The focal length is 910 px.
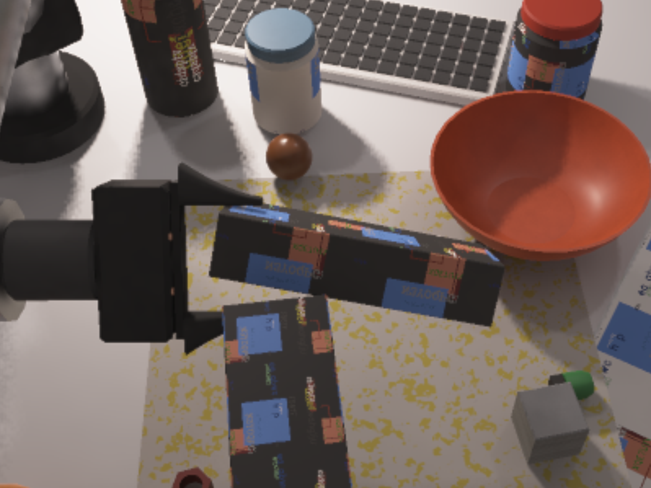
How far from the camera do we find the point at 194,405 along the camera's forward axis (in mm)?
704

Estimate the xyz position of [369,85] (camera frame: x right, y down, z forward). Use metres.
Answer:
(0.045, -0.159, 0.925)

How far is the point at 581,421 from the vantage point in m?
0.637

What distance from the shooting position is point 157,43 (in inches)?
32.84

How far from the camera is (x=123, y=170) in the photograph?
868mm

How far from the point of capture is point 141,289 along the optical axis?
0.559 metres

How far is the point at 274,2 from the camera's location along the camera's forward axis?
999mm

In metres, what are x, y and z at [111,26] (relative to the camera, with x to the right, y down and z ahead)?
(-0.229, -0.233, 1.003)

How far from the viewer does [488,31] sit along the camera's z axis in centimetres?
95.3

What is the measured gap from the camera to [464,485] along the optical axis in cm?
65.3

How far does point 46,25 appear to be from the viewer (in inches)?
31.49

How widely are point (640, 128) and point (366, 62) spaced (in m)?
0.279

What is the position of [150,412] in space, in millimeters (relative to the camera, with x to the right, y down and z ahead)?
(-134, 130, 702)
